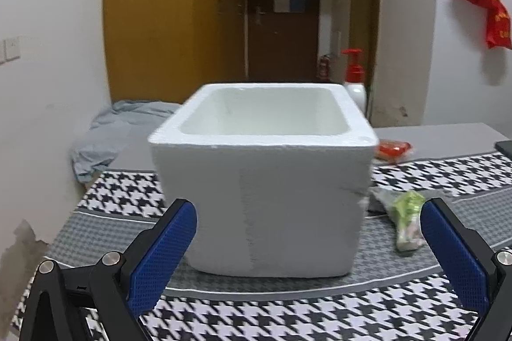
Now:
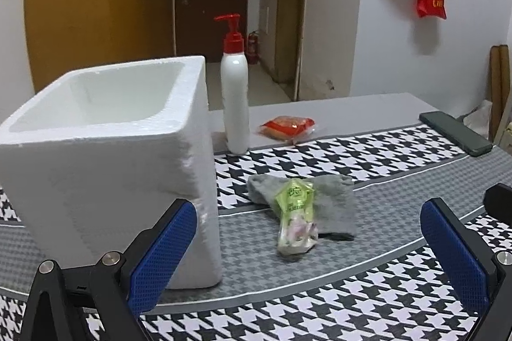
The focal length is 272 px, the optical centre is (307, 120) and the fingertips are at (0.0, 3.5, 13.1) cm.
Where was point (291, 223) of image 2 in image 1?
[410, 224]
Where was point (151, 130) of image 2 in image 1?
[351, 143]
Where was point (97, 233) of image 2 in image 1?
[263, 226]
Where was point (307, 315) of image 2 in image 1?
[420, 296]
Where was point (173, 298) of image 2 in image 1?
[308, 285]
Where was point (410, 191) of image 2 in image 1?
[491, 206]
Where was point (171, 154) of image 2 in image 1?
[366, 162]
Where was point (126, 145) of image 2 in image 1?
[334, 153]
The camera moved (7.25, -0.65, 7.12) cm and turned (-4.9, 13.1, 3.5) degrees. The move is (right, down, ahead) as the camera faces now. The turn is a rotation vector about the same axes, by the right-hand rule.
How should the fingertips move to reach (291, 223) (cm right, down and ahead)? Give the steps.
Same point in image 1: (410, 224)
Lens distortion: too large to triangulate
Depth by eye ≈ 23.9 cm
Right of the camera ≈ -1.5 cm
Down from the camera ≈ 9.5 cm
Offset = (right, down, depth) - fingertips = (-1.5, 9.5, 23.9) - (0.0, 3.5, 13.1) = (-1.5, 6.0, 10.8) cm
Between the fingers? no
